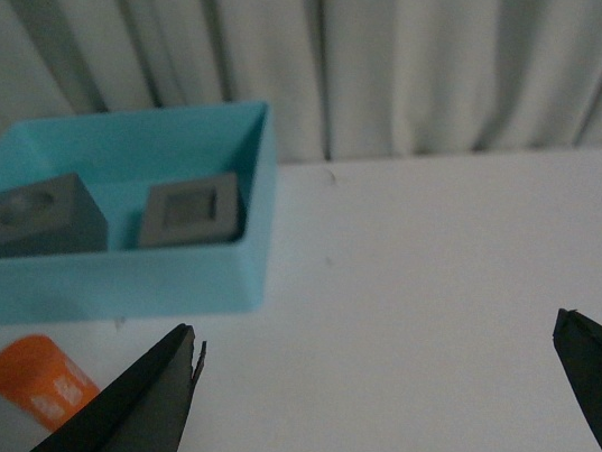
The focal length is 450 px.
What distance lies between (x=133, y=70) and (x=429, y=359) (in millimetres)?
447

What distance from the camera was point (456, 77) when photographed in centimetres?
51.3

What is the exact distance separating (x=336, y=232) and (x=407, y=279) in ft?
0.327

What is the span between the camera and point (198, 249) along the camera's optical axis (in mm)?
370

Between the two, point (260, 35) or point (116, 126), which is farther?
point (116, 126)

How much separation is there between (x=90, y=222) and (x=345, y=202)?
0.951 feet

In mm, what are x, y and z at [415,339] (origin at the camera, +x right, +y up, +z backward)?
(105, -104, -404)

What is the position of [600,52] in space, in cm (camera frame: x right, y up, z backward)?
(32.8, 19.1, -47.1)

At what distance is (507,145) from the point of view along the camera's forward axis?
57.8cm

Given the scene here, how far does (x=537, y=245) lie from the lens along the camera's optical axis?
0.466m

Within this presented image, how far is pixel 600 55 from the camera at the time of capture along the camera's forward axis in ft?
1.553

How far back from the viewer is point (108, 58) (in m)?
0.504

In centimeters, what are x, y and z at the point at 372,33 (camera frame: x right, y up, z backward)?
(7.5, 20.0, -46.0)

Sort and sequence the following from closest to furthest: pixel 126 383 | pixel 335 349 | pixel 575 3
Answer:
pixel 126 383, pixel 335 349, pixel 575 3

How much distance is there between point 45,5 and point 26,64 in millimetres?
76

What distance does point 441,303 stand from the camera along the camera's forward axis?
428mm

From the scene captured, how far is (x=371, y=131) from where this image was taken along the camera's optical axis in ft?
1.846

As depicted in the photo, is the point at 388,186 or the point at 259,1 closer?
the point at 259,1

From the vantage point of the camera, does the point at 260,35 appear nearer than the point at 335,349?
No

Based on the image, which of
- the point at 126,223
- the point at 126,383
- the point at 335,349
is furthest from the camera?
the point at 126,223

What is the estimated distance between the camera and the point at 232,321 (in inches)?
17.31

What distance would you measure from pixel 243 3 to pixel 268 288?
0.290 m

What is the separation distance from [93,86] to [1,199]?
17.1 cm
